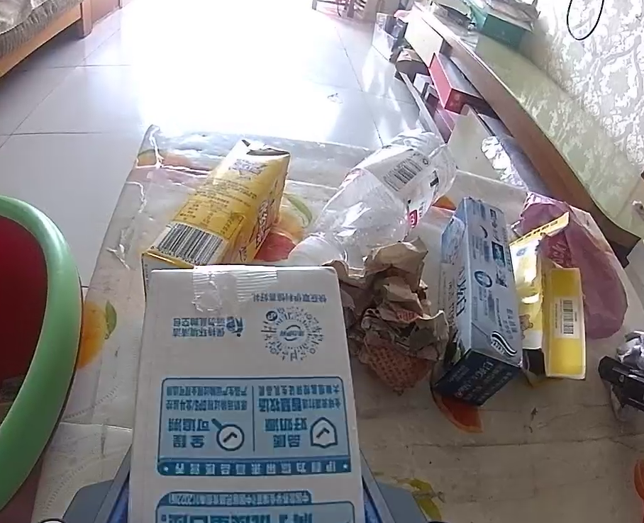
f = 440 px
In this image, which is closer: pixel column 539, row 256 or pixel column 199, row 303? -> Closer: pixel column 199, row 303
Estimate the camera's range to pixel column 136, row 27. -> Its depth is about 1931 millimetres.
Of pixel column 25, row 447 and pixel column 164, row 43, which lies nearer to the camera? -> Pixel column 25, row 447 is in front.
